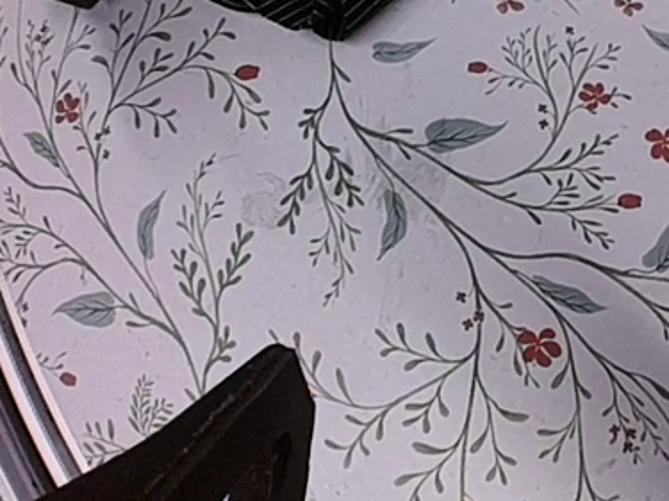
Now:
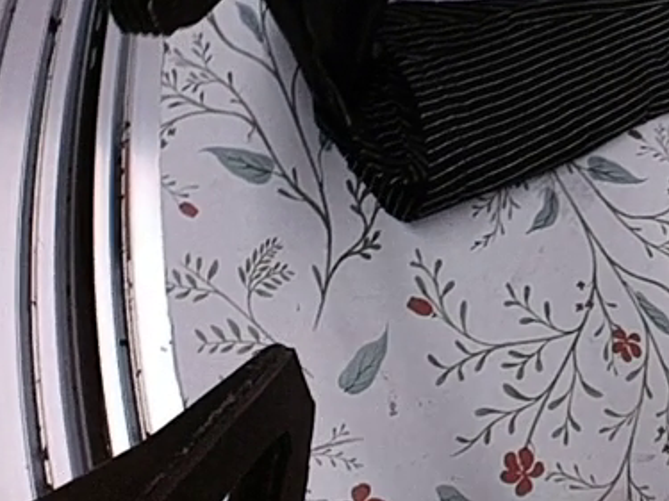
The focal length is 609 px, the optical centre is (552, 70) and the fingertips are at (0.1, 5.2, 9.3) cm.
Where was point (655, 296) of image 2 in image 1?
[559, 272]
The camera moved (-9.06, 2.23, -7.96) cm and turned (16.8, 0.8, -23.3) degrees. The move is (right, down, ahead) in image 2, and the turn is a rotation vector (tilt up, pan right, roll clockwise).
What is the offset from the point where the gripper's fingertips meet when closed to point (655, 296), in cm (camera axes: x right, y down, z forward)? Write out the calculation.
Match in image 1: (559, 272)
Lens distortion: significant, but it mostly cancels in the depth
Corrected for the turn = (559, 272) rotated by (-16.8, -0.8, 23.3) degrees = (418, 475)
Shift in x = 418 - 655 = -237 px
Pixels from centre = 418 - 552 = -134 px
Depth = (focal length * move right - pixels from centre * move ahead) / shift = (609 * (-9.06) - (-134) * (-7.96)) / (-237) = (-5517.54 - 1066.64) / (-237) = -6584.18 / (-237) = 27.8 cm
Right of the camera ~ 5.0 cm
Down from the camera ~ 11.0 cm
From the fingertips = (right, down, depth) - fingertips = (5.0, 11.0, 27.8) - (0.1, 5.2, 9.3) = (4.9, 5.8, 18.5) cm
If I closed now, would that point be between the fingertips? no
